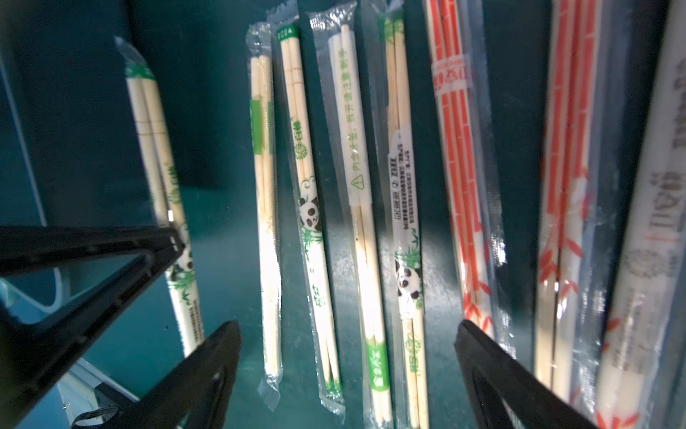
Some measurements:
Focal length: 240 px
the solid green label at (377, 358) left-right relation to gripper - right
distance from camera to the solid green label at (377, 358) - 14 centimeters
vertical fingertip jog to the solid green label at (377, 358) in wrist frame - down: 5 centimeters
